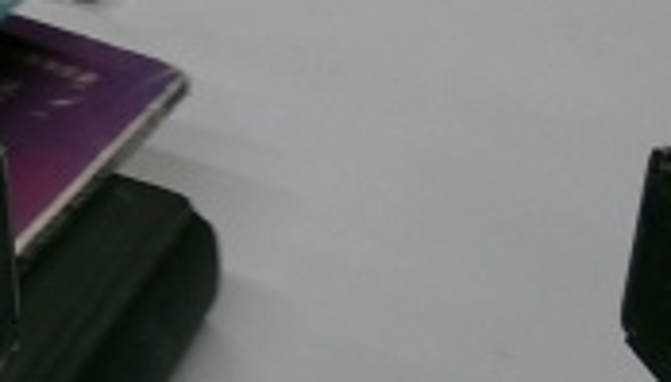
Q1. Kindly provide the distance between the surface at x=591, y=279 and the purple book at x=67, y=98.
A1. about 5.5 in

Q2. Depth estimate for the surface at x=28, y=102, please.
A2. about 7.3 in

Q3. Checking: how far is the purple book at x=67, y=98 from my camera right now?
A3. about 7.4 in

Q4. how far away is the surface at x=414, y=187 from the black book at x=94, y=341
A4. about 4.7 in

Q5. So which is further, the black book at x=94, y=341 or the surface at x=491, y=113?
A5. the surface at x=491, y=113

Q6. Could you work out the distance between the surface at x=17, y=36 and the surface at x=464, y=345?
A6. about 5.3 in

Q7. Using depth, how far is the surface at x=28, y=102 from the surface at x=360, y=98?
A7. about 4.7 in

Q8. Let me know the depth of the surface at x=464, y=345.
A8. about 8.1 in

